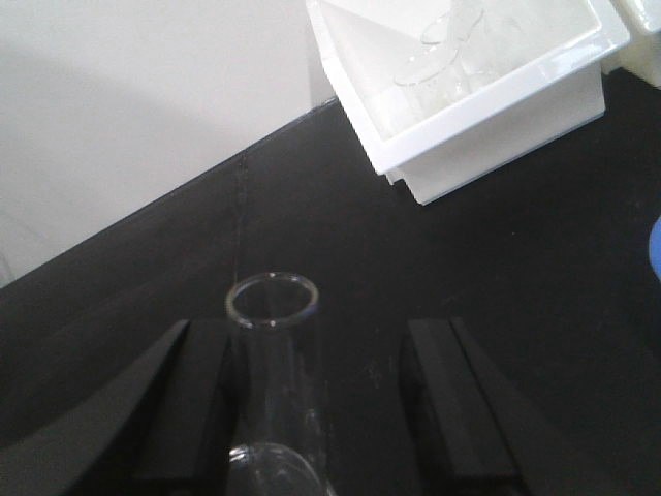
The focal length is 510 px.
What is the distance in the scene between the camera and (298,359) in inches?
4.14

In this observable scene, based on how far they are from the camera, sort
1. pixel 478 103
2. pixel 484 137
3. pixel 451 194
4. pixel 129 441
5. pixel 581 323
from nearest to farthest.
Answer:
pixel 129 441, pixel 581 323, pixel 478 103, pixel 484 137, pixel 451 194

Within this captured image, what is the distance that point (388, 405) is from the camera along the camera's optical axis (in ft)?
0.85

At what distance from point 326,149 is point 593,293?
0.31m

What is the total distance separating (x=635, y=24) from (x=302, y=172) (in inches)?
11.71

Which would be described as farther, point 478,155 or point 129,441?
point 478,155

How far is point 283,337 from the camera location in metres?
0.10

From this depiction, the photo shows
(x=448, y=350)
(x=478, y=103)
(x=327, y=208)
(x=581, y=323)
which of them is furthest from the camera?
(x=327, y=208)

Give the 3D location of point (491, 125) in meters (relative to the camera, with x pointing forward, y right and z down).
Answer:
(0.312, 0.109, -0.063)

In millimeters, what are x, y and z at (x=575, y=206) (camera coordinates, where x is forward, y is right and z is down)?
(288, 148, -13)

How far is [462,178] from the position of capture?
1.108 feet

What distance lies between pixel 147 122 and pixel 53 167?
5.02 inches

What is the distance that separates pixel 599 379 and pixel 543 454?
17.0 centimetres

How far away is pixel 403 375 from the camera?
106mm

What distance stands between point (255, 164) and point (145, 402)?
50.6cm

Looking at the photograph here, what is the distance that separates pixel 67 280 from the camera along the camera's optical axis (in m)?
0.62

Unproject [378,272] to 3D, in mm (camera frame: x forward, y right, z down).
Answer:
(336, 43, 29)

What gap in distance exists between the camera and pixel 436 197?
1.138 feet

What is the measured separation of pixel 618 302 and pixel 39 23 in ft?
1.81

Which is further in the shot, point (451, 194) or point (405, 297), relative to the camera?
point (451, 194)

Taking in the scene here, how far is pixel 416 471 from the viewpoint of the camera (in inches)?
8.97

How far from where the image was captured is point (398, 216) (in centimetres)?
36.8

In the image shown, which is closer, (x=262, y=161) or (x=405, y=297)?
(x=405, y=297)
